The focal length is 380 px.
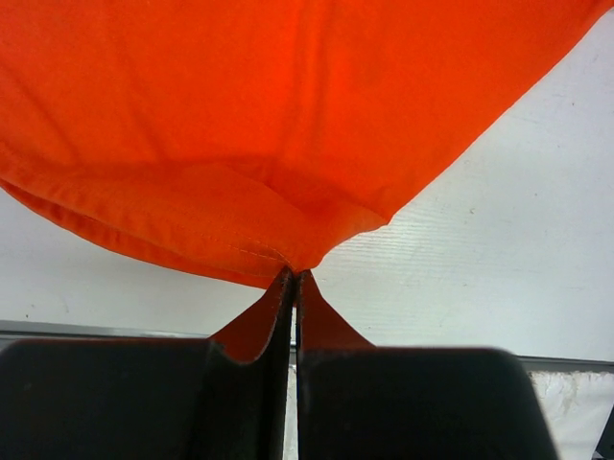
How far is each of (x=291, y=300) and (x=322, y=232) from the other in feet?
0.446

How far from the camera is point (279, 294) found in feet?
0.385

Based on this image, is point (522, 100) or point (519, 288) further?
point (519, 288)

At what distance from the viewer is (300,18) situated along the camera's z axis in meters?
0.224

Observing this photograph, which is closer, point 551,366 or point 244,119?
point 244,119

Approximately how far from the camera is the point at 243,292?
0.865 ft

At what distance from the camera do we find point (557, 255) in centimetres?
29.0

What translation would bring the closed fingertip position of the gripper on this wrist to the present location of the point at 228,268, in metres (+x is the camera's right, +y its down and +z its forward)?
(-0.047, -0.001, 0.096)

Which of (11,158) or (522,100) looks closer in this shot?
(11,158)

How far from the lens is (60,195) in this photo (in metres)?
0.225

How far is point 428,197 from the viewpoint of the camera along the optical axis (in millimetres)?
264

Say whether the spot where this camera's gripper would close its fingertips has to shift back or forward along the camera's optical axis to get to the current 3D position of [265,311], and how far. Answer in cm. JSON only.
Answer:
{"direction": "back", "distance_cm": 4.6}

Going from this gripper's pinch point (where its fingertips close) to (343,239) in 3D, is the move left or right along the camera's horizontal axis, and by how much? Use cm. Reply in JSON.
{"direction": "right", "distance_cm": 2.9}

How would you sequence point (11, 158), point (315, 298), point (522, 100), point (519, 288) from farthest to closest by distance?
point (519, 288) > point (522, 100) > point (11, 158) > point (315, 298)

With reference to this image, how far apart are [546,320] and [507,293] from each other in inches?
1.85

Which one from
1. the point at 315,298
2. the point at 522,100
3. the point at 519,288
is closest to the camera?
the point at 315,298

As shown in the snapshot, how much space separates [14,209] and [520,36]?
1.120 feet

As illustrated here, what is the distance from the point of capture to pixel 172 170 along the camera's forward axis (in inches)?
9.42

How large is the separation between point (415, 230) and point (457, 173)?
4.9cm

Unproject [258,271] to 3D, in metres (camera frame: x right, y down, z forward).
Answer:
(-0.035, 0.025, 0.241)

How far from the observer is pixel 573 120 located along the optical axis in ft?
0.866

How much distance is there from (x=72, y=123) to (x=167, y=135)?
55 mm

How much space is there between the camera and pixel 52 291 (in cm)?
24.6

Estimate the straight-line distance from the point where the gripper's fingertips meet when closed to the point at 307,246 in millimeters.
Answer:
102

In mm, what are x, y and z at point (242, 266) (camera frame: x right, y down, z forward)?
(-46, 22, 242)

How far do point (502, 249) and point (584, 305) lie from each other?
96 mm

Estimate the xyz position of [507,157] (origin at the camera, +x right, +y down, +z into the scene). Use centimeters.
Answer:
(13.8, -5.4, 26.5)
